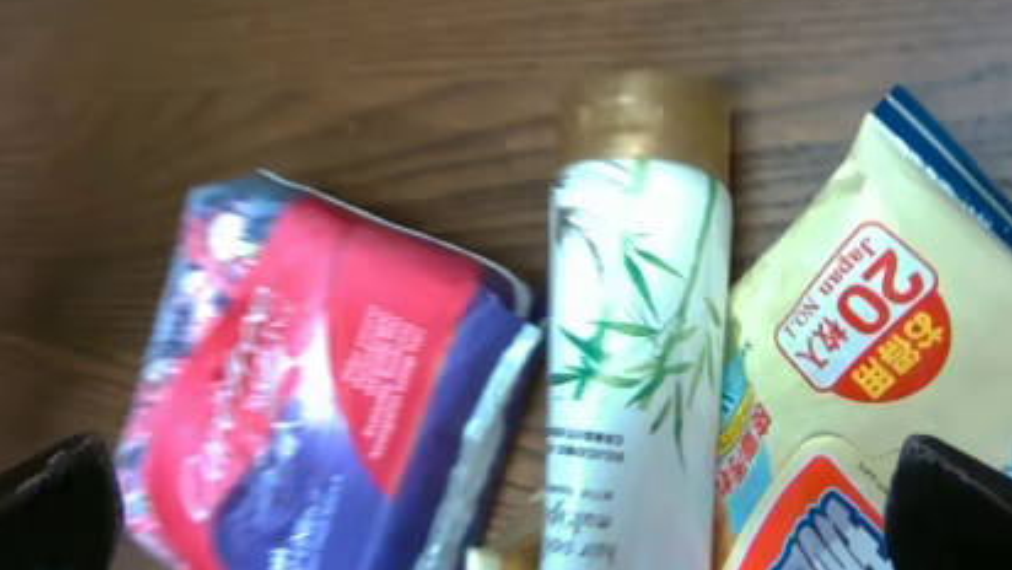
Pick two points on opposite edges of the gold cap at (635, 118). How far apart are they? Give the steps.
Real size ≈ 4.4 cm
Edge pixels: (561, 110), (727, 130)
Size in the image = √((727 - 561)² + (130 - 110)²) = 167 px
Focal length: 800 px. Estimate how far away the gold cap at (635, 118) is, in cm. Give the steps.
Depth = focal length × real size / size in the image = 800 × 4.4 / 167 = 21.1 cm
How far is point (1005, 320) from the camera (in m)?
0.17
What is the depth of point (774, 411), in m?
0.19
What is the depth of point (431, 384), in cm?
21.4
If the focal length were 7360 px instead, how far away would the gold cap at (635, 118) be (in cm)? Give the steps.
Depth = focal length × real size / size in the image = 7360 × 4.4 / 167 = 193.9 cm
